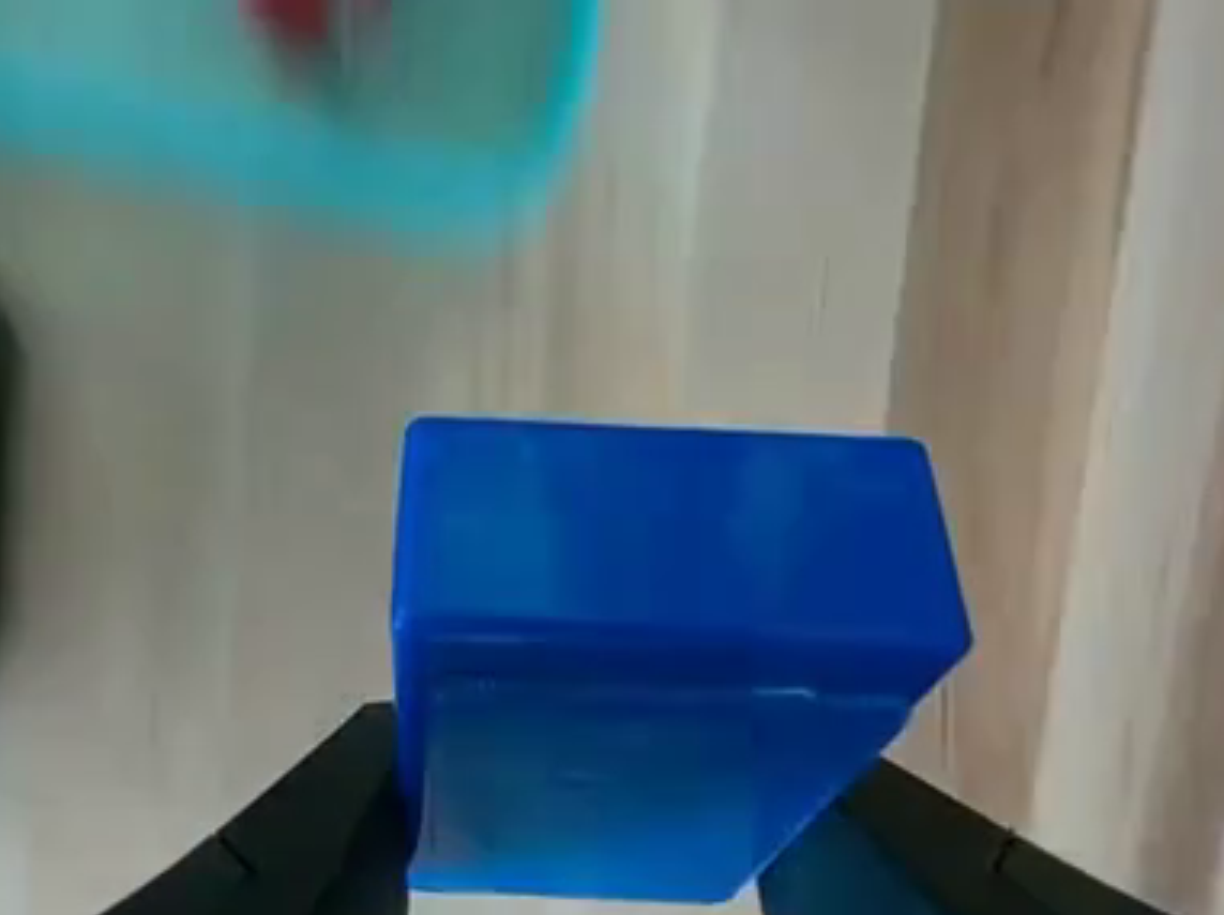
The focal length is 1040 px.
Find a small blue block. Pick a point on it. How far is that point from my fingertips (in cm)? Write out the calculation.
Where the fingertips would meet: at (598, 767), depth ≈ 11.0 cm
Small blue block: at (682, 627), depth ≈ 6.0 cm
Forward = object depth − fingertip depth = 6.0 − 11.0 = -5.0 cm
Right of the fingertips ≈ 0.0 cm
Down from the fingertips ≈ -1.7 cm
Straight-line distance = √(forward² + right² + down²) = √((-5.0)² + 0.0² + (-1.7)²) = 5.3 cm
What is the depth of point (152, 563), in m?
0.22
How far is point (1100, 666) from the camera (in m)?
0.22
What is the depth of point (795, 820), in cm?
8.2
